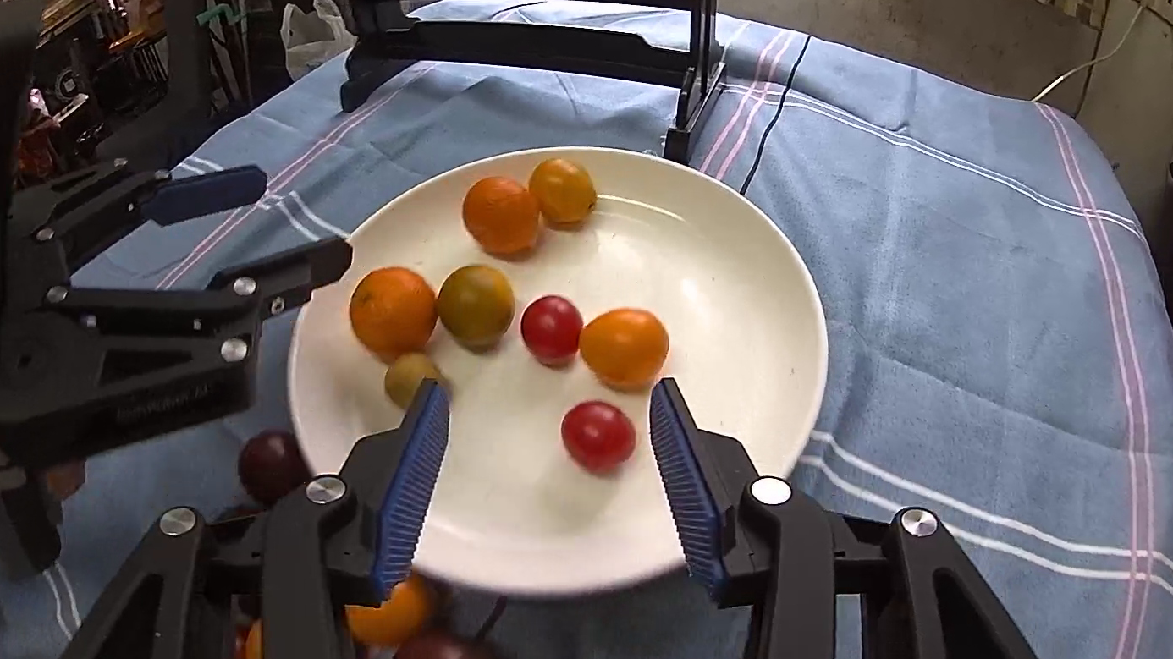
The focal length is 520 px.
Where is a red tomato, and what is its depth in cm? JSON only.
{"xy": [597, 430], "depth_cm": 19.4}
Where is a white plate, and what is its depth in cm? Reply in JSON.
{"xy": [672, 243], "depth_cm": 29.2}
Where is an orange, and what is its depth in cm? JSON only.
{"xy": [389, 304], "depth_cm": 23.5}
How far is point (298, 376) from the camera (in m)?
0.22
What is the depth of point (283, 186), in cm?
39.7
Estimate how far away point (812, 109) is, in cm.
40.5
